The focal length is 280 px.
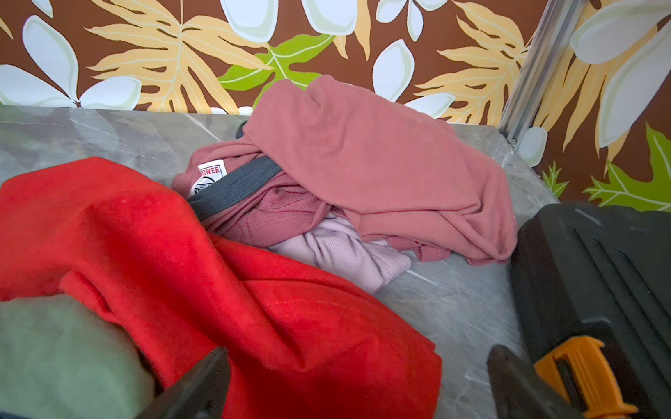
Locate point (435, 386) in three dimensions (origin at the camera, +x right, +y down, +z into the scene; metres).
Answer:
(0.052, 0.086, 0.141)

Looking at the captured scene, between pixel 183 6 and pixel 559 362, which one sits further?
pixel 183 6

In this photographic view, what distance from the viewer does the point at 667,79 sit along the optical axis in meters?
0.24

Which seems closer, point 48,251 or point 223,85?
point 48,251

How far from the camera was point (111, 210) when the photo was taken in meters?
0.17

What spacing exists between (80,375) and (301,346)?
8.1 centimetres

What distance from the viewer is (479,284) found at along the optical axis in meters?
0.23

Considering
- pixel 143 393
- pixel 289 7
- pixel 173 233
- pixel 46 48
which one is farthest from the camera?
pixel 46 48

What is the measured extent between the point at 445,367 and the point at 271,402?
121mm

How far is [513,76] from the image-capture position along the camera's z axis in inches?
16.74

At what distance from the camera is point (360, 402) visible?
12.7cm

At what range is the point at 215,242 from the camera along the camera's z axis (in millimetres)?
171

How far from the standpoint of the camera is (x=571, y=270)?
159mm

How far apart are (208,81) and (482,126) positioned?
1.470 ft

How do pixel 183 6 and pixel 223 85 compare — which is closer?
pixel 183 6

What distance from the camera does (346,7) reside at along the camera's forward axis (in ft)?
1.25

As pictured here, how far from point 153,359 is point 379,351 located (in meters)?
0.09

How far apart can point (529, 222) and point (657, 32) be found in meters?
0.25

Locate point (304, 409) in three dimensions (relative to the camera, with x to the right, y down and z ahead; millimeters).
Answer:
(-13, 82, 124)

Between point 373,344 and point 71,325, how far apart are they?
129 millimetres

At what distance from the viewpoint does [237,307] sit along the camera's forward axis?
0.449 feet

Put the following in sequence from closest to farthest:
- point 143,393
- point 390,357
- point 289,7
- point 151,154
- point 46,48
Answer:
point 143,393 < point 390,357 < point 151,154 < point 289,7 < point 46,48

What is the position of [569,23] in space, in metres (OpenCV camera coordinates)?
(0.325, -0.242, 0.354)
